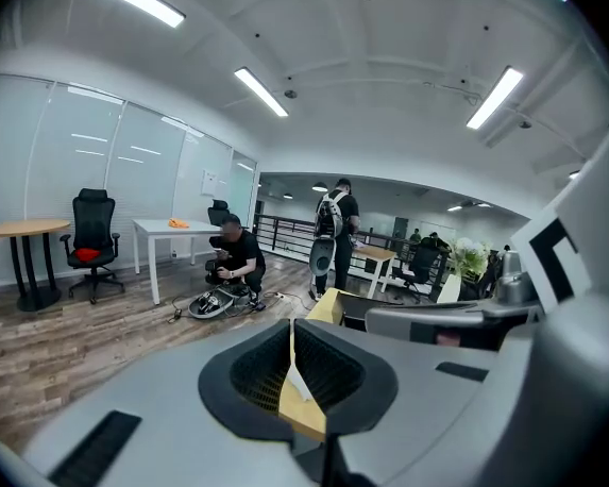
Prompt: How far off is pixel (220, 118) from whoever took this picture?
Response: Somewhere near 233.8 cm.

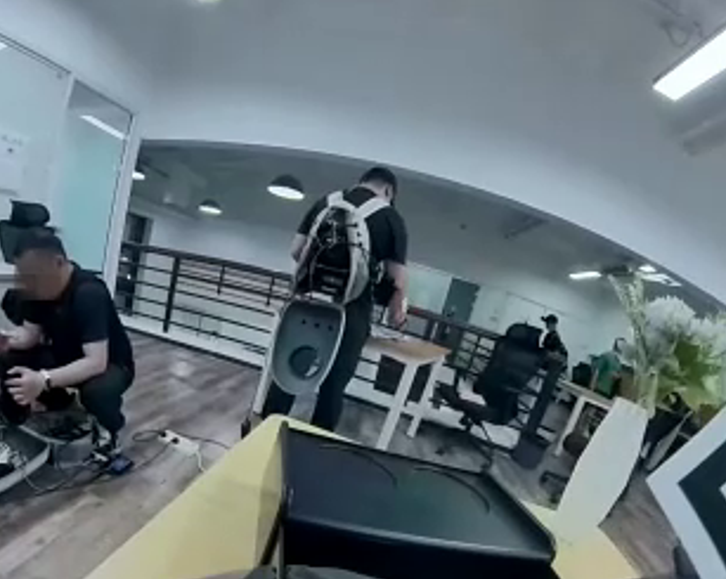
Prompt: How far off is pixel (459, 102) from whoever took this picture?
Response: Somewhere near 304.6 cm.

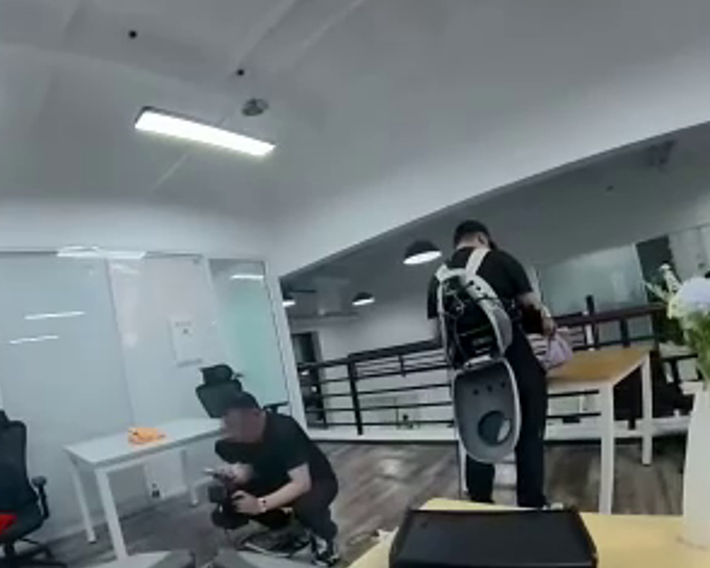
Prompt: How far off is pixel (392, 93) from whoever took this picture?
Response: Somewhere near 347.8 cm.

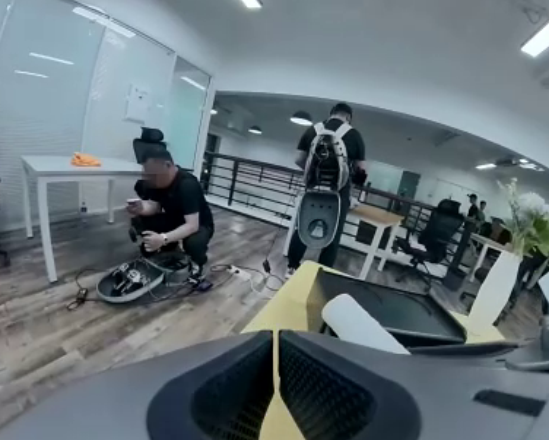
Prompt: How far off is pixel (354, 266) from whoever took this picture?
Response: Somewhere near 241.2 cm.

